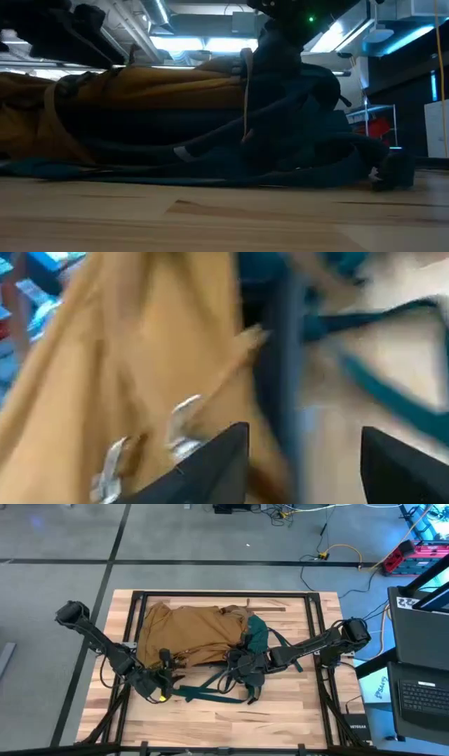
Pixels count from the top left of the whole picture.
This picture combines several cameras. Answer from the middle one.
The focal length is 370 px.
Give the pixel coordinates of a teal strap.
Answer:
[354,321]

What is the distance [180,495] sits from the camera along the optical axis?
0.214 ft

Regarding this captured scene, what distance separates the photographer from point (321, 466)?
0.860ft

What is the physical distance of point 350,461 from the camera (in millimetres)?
254

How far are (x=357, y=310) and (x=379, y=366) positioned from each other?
2.28 inches

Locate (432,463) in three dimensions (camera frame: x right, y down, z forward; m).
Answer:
(0.046, 0.019, 0.074)

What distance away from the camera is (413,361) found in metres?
0.262

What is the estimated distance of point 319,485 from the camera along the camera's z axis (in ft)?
0.838

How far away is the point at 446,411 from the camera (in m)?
0.227

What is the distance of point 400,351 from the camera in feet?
0.895

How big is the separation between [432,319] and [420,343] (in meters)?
0.024

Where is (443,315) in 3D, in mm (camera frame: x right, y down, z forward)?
(173, -49, 268)

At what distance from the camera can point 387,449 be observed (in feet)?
0.272

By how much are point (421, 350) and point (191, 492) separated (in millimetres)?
255
